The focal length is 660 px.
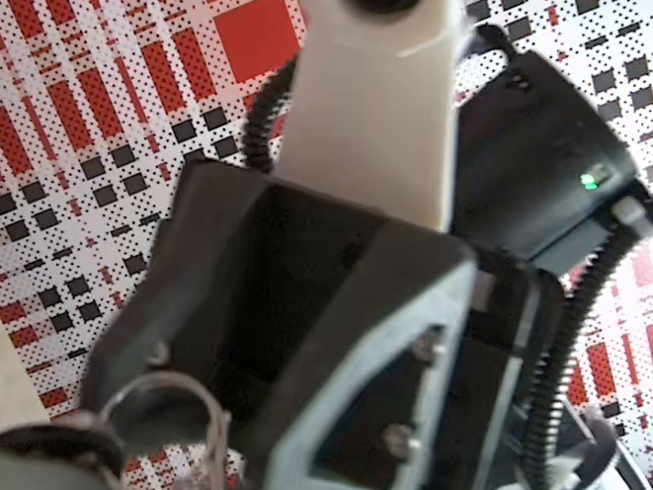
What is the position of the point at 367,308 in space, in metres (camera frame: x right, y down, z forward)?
(0.007, 0.012, 0.146)

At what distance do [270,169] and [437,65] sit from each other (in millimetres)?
64

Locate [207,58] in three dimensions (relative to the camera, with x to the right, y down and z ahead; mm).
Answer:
(-118, -173, 632)

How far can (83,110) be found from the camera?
0.629 m

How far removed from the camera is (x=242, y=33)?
0.629 meters

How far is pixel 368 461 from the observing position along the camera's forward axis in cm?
16.1

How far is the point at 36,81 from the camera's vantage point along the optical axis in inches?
23.99

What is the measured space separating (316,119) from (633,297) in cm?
71.9

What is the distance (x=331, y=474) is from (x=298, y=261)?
0.163ft

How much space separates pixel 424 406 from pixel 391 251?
0.033 meters

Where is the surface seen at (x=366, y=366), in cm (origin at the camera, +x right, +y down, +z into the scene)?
(0.7, 2.2, 14.2)

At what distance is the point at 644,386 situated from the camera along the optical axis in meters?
0.867

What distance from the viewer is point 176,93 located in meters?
0.639

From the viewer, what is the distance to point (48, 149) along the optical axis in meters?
0.637

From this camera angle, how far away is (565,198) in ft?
0.796

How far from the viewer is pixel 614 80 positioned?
71.4cm

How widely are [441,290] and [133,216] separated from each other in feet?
1.889

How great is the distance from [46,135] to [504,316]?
1.862ft
